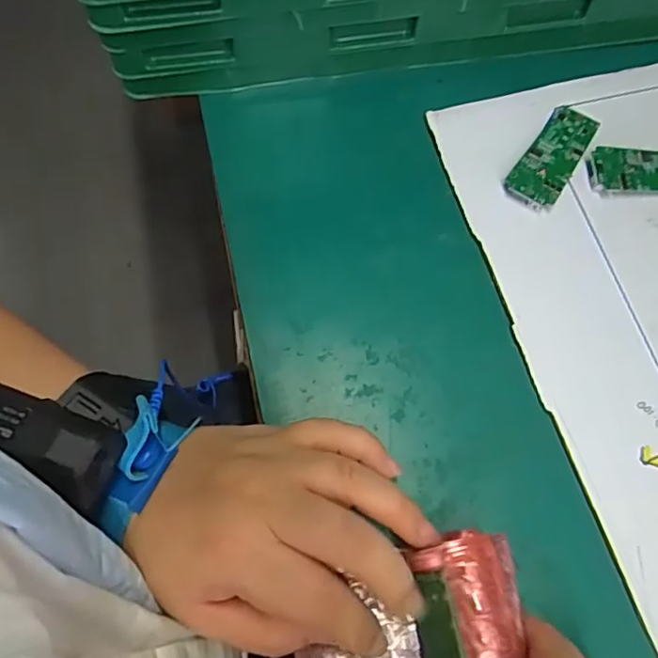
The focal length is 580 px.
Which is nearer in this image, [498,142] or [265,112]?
[498,142]

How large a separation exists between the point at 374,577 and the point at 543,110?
0.888 feet

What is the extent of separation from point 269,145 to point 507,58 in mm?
159

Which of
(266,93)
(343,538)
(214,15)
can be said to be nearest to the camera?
(343,538)

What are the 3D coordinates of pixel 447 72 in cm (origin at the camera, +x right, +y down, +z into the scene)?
(7.3, -15.7, 35.5)

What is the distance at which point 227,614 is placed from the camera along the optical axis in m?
0.224

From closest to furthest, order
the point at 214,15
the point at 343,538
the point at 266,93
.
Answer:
the point at 343,538 < the point at 214,15 < the point at 266,93

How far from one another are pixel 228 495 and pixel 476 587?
0.097 metres

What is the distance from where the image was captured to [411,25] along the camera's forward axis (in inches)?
12.76

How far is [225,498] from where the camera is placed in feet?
0.710

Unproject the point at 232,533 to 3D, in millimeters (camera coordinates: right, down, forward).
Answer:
(-35, 74, 211)

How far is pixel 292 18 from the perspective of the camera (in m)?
0.306

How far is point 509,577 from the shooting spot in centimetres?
22.0

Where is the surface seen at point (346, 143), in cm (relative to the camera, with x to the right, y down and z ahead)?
(1.2, -12.7, 39.6)

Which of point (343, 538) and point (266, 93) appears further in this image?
point (266, 93)

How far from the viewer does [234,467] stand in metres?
0.226

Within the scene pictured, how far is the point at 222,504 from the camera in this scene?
216 mm

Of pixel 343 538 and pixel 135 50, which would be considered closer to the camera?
pixel 343 538

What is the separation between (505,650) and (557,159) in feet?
0.796

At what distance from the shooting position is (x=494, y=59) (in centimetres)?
35.2

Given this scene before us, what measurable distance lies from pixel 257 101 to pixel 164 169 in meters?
0.919

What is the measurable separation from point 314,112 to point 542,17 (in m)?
0.143

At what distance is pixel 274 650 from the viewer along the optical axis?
225 mm
